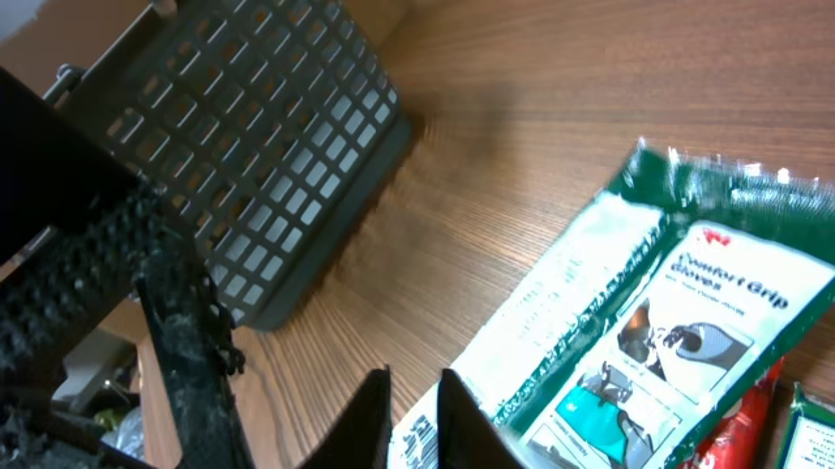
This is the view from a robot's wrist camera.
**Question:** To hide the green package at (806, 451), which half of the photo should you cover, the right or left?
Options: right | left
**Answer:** right

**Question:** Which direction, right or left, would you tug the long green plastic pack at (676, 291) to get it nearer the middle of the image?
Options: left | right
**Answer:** left

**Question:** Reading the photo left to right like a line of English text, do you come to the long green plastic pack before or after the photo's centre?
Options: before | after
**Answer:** after

